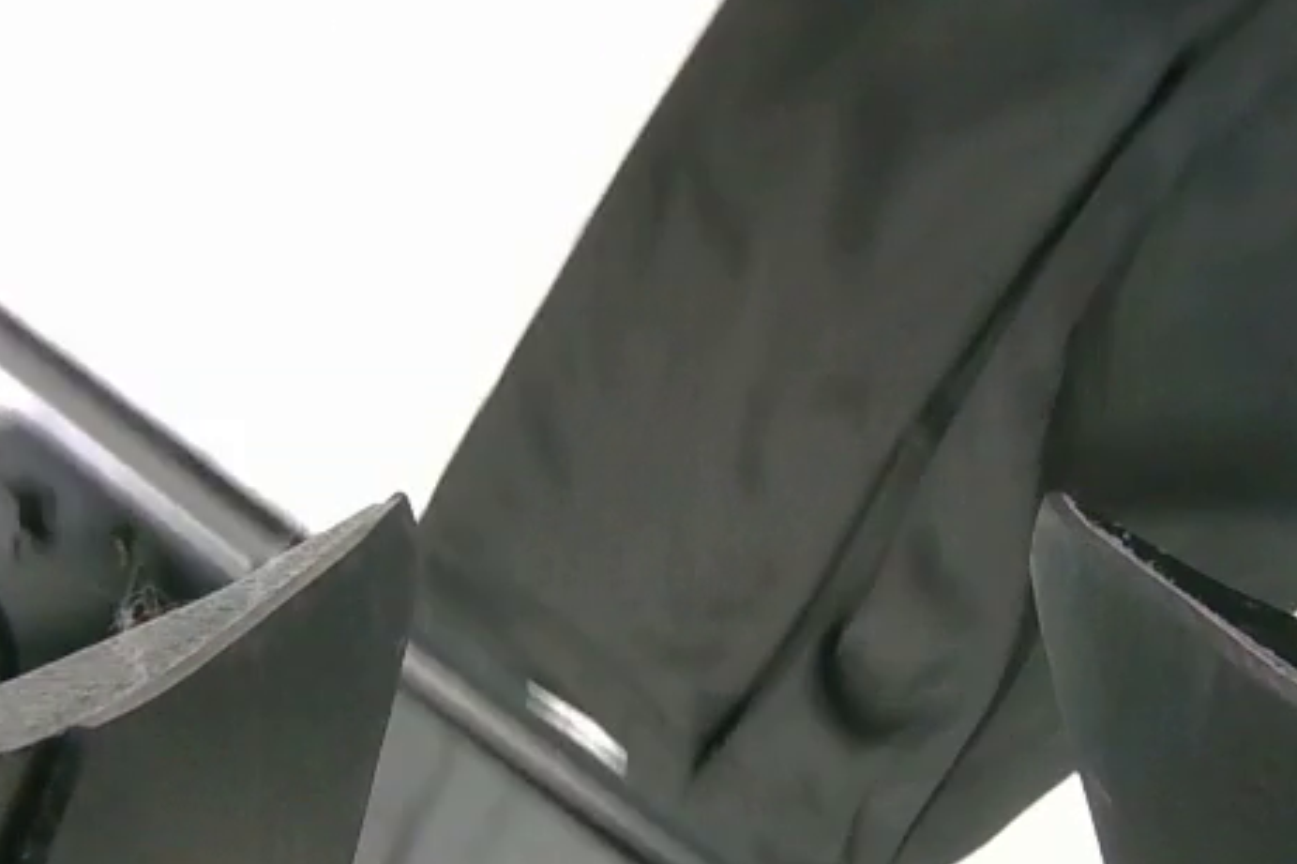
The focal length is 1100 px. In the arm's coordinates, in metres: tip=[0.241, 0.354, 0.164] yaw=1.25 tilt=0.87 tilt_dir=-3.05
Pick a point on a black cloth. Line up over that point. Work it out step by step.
Black cloth: at (1143, 147)
Going straight down, the gripper lands at: (976, 411)
Offset right in the picture ≈ 0.041 m
Offset up in the picture ≈ 0.065 m
Picture right, in the arm's axes = (cos(yaw), sin(yaw)) = (cos(1.25), sin(1.25)) = (0.315, 0.949)
Picture up, in the arm's axes = (-sin(yaw), cos(yaw)) = (-0.949, 0.315)
Move = offset right * picture right + offset up * picture up = 0.041 * (0.315, 0.949) + 0.065 * (-0.949, 0.315) = (-0.049, 0.059) m
Target = tip + move = (0.241, 0.354) + (-0.049, 0.059) = (0.192, 0.413) m
Distance to move = sqrt((-0.049)^2 + 0.059^2) = 0.077 m
Lined up before moving (within 0.02 m)? 0.077 >= 0.02, so no
